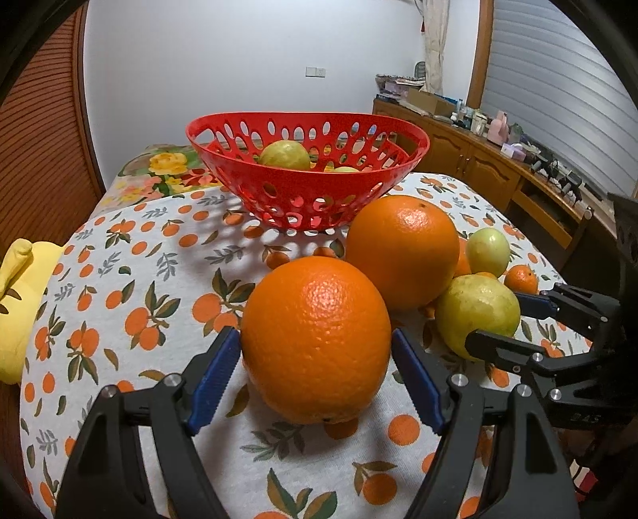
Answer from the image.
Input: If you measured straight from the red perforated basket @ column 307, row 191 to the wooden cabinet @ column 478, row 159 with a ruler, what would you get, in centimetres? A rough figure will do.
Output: 144 centimetres
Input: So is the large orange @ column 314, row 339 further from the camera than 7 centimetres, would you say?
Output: yes
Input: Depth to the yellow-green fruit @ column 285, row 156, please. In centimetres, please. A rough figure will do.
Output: 26 centimetres
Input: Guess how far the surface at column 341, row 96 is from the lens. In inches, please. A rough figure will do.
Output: 71 inches
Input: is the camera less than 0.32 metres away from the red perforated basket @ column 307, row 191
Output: yes
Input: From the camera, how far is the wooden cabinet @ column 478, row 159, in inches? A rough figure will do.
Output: 43 inches
